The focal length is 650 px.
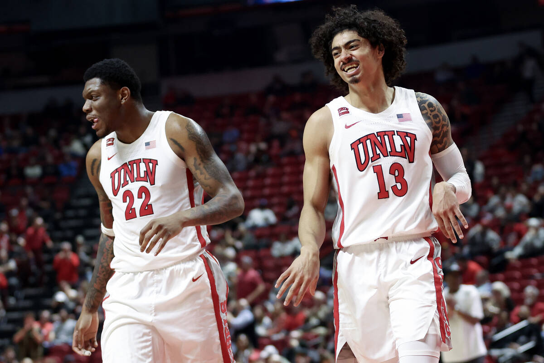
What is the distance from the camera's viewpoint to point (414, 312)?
3254 mm

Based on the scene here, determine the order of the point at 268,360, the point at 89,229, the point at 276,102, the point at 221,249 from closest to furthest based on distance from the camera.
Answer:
the point at 268,360 < the point at 221,249 < the point at 89,229 < the point at 276,102

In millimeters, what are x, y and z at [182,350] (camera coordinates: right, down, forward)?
(-506, 954, 3684)

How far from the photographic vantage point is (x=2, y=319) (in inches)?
548

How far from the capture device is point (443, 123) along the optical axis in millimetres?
3656

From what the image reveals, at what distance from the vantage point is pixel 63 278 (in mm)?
13875

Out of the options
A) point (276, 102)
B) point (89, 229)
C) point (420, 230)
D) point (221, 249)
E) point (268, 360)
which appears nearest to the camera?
point (420, 230)

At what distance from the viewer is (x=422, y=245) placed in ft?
11.3

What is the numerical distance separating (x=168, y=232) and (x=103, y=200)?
106cm

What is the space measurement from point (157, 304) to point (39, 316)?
11.5m

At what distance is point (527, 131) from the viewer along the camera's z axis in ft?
54.8

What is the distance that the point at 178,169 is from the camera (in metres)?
3.90

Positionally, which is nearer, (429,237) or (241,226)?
(429,237)

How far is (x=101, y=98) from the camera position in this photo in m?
4.00

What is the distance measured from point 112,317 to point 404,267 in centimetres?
166

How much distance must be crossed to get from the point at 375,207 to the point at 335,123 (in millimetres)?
527

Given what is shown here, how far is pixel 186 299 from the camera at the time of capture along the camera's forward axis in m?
3.71

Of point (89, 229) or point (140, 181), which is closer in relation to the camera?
point (140, 181)

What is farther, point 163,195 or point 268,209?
point 268,209

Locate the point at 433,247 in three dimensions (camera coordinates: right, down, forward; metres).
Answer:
(0.86, 0.35, 3.49)

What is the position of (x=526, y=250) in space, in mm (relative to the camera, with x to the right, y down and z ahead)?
(4706, 1270, 12055)

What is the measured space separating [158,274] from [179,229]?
486 millimetres

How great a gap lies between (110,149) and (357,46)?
1.67 meters
